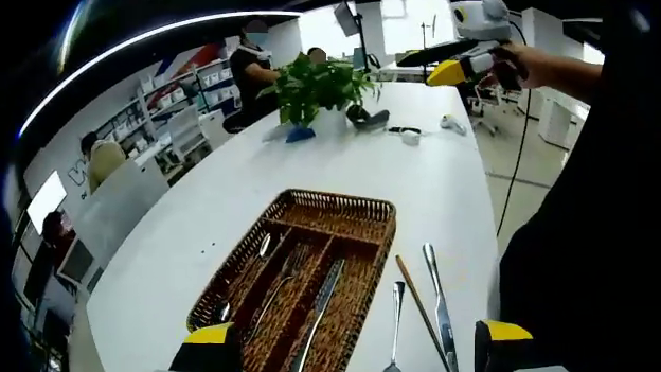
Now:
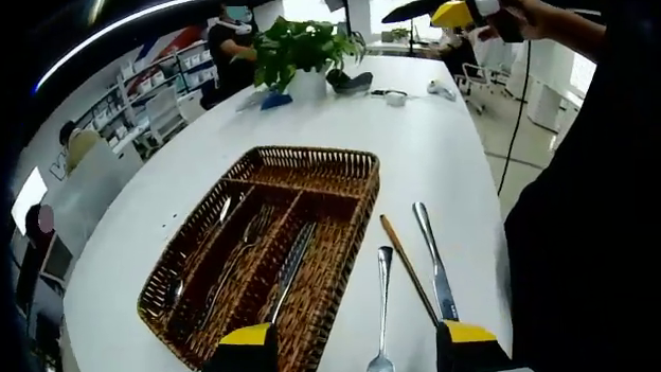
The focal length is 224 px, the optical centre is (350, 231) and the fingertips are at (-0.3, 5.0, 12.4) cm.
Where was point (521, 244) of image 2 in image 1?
[511, 280]
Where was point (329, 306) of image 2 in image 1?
[356, 328]
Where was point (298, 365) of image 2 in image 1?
[332, 369]
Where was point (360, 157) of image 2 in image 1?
[380, 204]
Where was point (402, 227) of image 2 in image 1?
[413, 265]
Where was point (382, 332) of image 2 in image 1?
[394, 347]
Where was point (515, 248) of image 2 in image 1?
[505, 285]
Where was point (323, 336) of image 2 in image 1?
[350, 349]
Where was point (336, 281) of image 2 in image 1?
[361, 309]
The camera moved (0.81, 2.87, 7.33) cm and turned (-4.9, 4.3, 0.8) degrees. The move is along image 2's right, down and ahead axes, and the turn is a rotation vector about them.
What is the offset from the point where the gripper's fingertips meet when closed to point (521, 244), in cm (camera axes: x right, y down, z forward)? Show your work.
Match in image 1: (511, 280)
Lens distortion: large, but it has little effect on this depth
Without the rotation = (511, 280) rotated by (4.9, -4.3, -0.8) degrees = (485, 256)
Disparity in x = 485 - 521 = -36 px
Pixels from centre = 485 - 350 = 135 px
Depth = (focal length * move right - pixels from centre * move ahead) / disparity = (224 * 0.81 - 135 * 7.33) / (-36) = (181.44 - 989.55) / (-36) = -808.11 / (-36) = 22.4 cm
Right of the camera: about 21.9 cm
Down from the camera: about 1.6 cm
Offset = (right, down, depth) - fingertips = (21.9, 1.6, 22.4) - (-0.3, 5.0, 12.4) = (22.2, -3.4, 10.0) cm
Between the fingers? no
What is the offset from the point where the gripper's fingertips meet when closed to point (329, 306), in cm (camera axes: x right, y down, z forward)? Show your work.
Match in image 1: (356, 328)
Lens distortion: too large to triangulate
Estimated depth: about 20.9 cm
Right of the camera: about -2.0 cm
Down from the camera: about 7.3 cm
Offset = (right, down, depth) - fingertips = (-2.0, 7.3, 20.9) - (-0.3, 5.0, 12.4) = (-1.7, 2.3, 8.5) cm
Between the fingers? no
